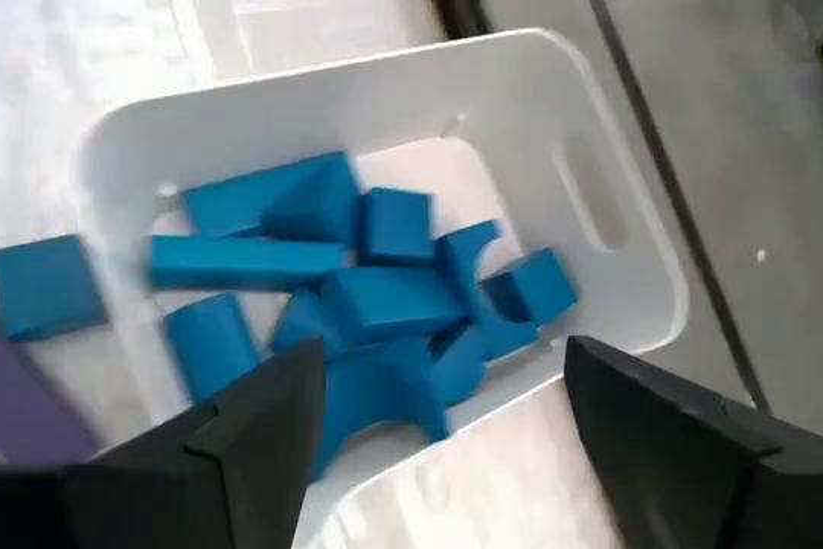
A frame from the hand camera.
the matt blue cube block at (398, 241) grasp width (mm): 31
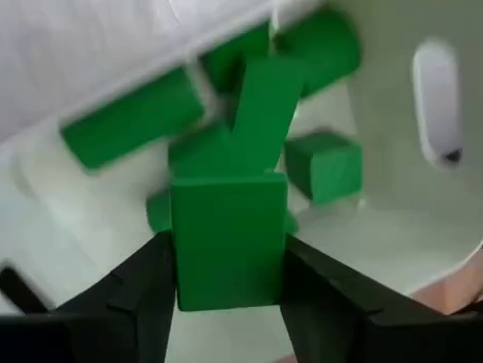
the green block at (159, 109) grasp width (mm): 22
